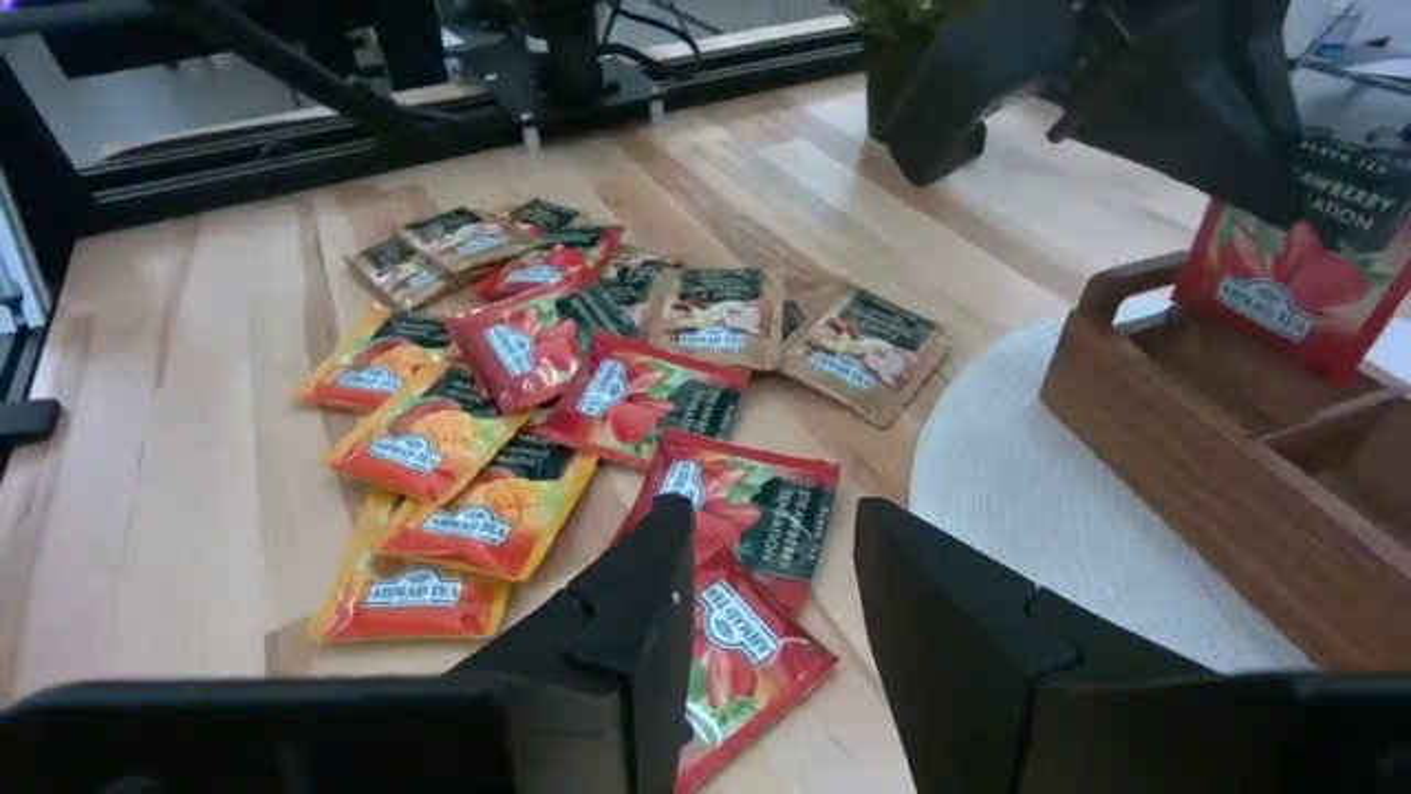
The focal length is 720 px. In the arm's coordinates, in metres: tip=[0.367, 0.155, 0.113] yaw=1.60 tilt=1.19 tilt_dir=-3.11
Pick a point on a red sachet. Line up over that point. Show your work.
Red sachet: pixel (741, 638)
Going straight down, the gripper lands: below the picture
Gap right in the picture ≈ -0.001 m
Gap up in the picture ≈ 0.050 m
Picture right, in the arm's axes = (cos(yaw), sin(yaw)) = (cos(1.60), sin(1.60)) = (-0.029, 1.000)
Picture up, in the arm's axes = (-sin(yaw), cos(yaw)) = (-1.000, -0.029)
Move = gap right × picture right + gap up × picture up = -0.001 × (-0.029, 1.000) + 0.050 × (-1.000, -0.029) = (-0.050, -0.002) m
New position = tip + move = (0.367, 0.155) + (-0.050, -0.002) = (0.317, 0.153) m
Distance to move = √((-0.050)² + (-0.002)²) = 0.050 m
Already lined up (within 0.02 m)? 0.050 ≥ 0.02, so no
